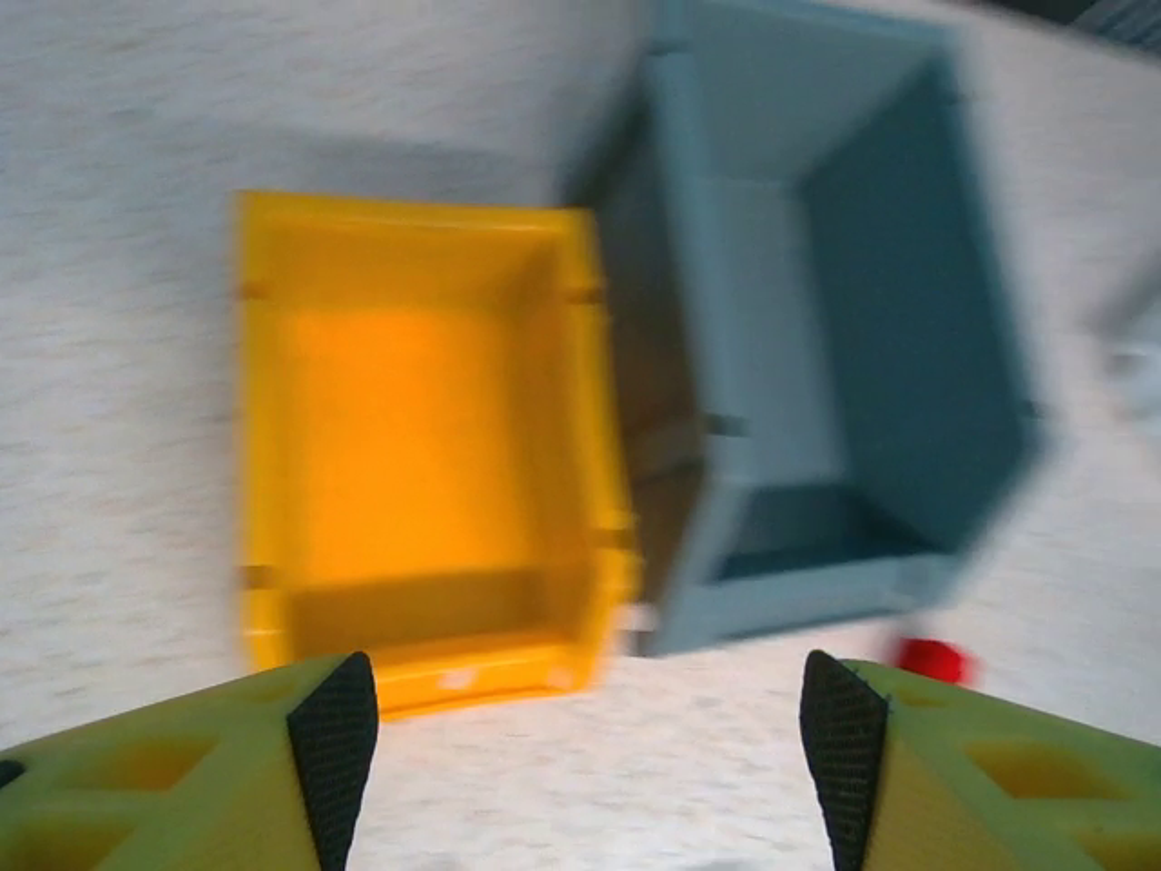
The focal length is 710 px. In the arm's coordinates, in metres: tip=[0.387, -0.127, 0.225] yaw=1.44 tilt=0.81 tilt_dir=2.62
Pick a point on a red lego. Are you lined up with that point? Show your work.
Red lego: pixel (935, 659)
Where the gripper would land, going straight down: (410, 648)
Gap right in the image ≈ 0.249 m
Gap up in the image ≈ -0.008 m
Image right, in the arm's axes = (cos(yaw), sin(yaw)) = (cos(1.44), sin(1.44)) = (0.130, 0.991)
Image up, in the arm's axes = (-sin(yaw), cos(yaw)) = (-0.991, 0.130)
Move = gap right * image right + gap up * image up = 0.249 * (0.130, 0.991) + (-0.008) * (-0.991, 0.130) = (0.040, 0.246) m
Target = tip + move = (0.387, -0.127) + (0.040, 0.246) = (0.427, 0.119) m
Distance to move = sqrt(0.040^2 + 0.246^2) = 0.249 m
Lined up (within 0.02 m)? 0.249 >= 0.02, so no
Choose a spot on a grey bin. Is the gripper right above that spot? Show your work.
Grey bin: pixel (817, 327)
Where the gripper would land, going straight down: (410, 648)
Gap right in the image ≈ 0.208 m
Gap up in the image ≈ 0.164 m
Image right, in the arm's axes = (cos(yaw), sin(yaw)) = (cos(1.44), sin(1.44)) = (0.130, 0.991)
Image up, in the arm's axes = (-sin(yaw), cos(yaw)) = (-0.991, 0.130)
Move = gap right * image right + gap up * image up = 0.208 * (0.130, 0.991) + 0.164 * (-0.991, 0.130) = (-0.135, 0.227) m
Target = tip + move = (0.387, -0.127) + (-0.135, 0.227) = (0.252, 0.100) m
Distance to move = sqrt((-0.135)^2 + 0.227^2) = 0.264 m
Lined up (within 0.02 m)? 0.264 >= 0.02, so no
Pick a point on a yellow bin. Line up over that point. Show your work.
Yellow bin: pixel (427, 436)
Where the gripper would land, going straight down: (410, 648)
Gap right in the image ≈ 0.006 m
Gap up in the image ≈ 0.086 m
Image right, in the arm's axes = (cos(yaw), sin(yaw)) = (cos(1.44), sin(1.44)) = (0.130, 0.991)
Image up, in the arm's axes = (-sin(yaw), cos(yaw)) = (-0.991, 0.130)
Move = gap right * image right + gap up * image up = 0.006 * (0.130, 0.991) + 0.086 * (-0.991, 0.130) = (-0.084, 0.017) m
Target = tip + move = (0.387, -0.127) + (-0.084, 0.017) = (0.303, -0.110) m
Distance to move = sqrt((-0.084)^2 + 0.017^2) = 0.086 m
Lined up before the move (within 0.02 m)? 0.086 >= 0.02, so no
